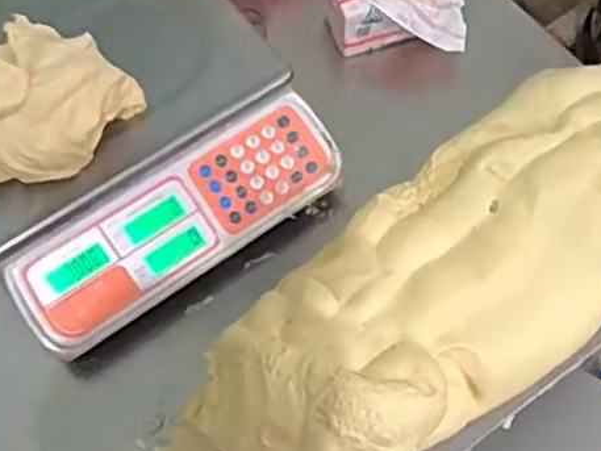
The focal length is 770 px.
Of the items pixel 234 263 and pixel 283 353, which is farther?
pixel 234 263

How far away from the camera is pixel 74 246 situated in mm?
679

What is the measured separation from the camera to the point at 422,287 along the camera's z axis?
67.3cm

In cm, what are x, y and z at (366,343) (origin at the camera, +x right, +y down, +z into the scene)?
(5.5, 10.0, 64.4)

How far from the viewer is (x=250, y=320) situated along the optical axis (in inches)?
26.41

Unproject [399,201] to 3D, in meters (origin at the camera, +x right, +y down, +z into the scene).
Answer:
(0.093, -0.022, 0.730)

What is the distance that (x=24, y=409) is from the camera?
0.716 metres

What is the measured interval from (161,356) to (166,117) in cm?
22.4

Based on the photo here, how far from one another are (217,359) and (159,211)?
15.0cm

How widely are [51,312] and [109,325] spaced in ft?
0.168

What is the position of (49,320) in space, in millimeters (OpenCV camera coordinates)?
(-219, 83, 676)

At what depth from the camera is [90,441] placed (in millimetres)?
706

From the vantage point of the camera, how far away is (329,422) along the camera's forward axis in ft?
1.935

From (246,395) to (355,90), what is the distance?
0.418m

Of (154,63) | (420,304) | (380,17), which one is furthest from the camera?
(380,17)

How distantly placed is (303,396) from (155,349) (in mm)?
192

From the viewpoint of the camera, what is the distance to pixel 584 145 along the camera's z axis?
28.80 inches

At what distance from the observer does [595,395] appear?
0.925 meters

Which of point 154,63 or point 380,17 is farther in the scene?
point 380,17

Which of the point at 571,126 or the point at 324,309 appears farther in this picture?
the point at 571,126

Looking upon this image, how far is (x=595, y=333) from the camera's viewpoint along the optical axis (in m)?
0.703

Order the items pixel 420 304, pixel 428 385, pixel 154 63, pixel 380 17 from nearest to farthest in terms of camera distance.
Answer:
1. pixel 428 385
2. pixel 420 304
3. pixel 154 63
4. pixel 380 17
